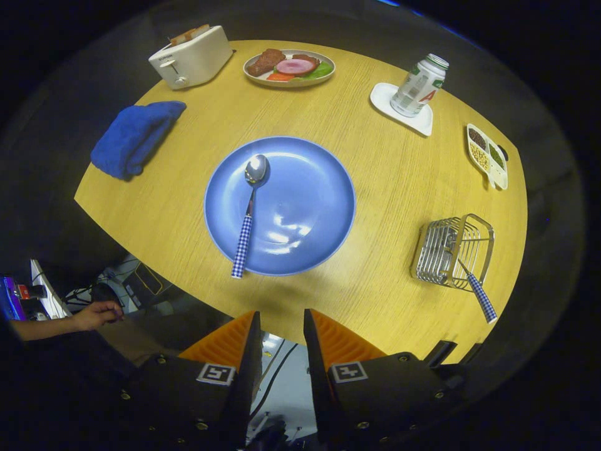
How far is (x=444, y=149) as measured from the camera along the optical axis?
1.034ft

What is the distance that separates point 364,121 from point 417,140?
111 millimetres

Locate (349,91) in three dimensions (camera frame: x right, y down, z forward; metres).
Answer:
(0.109, -0.323, 0.336)

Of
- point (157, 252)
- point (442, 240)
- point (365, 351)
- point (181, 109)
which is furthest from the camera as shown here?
point (181, 109)

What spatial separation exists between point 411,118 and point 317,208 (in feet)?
1.010

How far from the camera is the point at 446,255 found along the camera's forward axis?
22.4 centimetres

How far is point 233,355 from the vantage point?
3.10 inches

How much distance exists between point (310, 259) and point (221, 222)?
133 millimetres

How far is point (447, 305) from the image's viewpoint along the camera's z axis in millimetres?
271

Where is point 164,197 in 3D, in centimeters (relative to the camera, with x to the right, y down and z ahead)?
(-23.1, -5.8, 29.3)

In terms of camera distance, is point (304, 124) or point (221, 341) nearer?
point (221, 341)

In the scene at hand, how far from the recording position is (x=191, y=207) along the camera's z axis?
29.0 cm

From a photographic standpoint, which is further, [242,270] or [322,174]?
[322,174]

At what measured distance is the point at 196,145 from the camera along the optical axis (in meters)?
0.309

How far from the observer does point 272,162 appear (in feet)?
0.960

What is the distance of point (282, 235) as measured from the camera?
0.909 ft

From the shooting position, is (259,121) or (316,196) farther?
(259,121)

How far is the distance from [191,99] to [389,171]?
1.479 ft

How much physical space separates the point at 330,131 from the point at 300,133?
53 millimetres

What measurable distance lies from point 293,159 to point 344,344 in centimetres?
27.7

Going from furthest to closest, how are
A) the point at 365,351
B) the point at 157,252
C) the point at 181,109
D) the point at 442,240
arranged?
the point at 181,109
the point at 157,252
the point at 442,240
the point at 365,351

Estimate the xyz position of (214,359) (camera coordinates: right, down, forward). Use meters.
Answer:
(-0.040, 0.074, 0.072)

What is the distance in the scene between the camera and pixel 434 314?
0.881 feet
